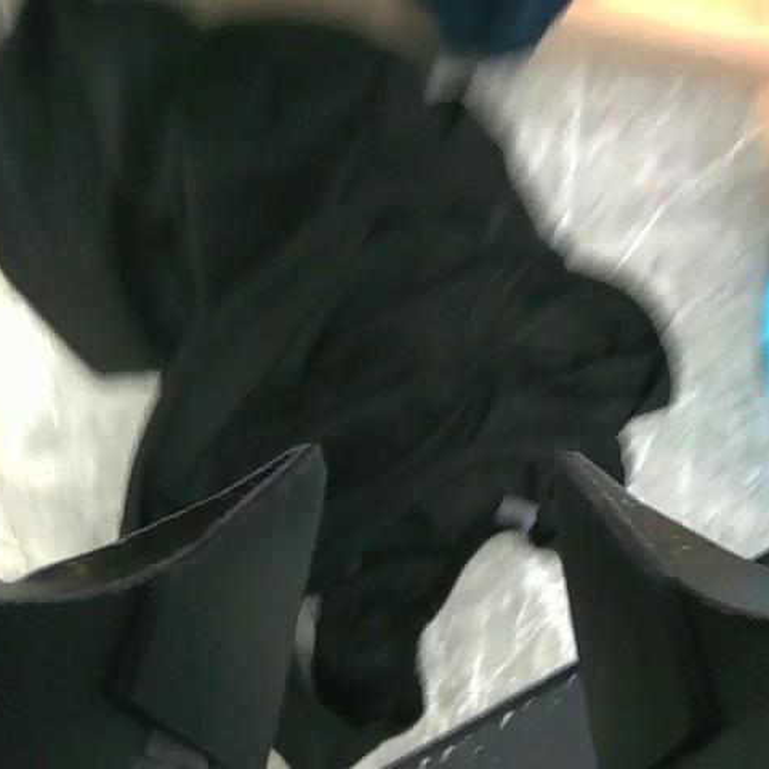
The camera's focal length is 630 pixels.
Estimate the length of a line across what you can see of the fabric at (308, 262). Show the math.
True size ≈ 22.3 cm
Endpoints: (134, 459), (449, 104)
Size in pixels = √((449 - 134)² + (459 - 104)²) = 475 px
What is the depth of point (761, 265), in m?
0.499
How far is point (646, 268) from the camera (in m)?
0.430
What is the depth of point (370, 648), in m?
0.290
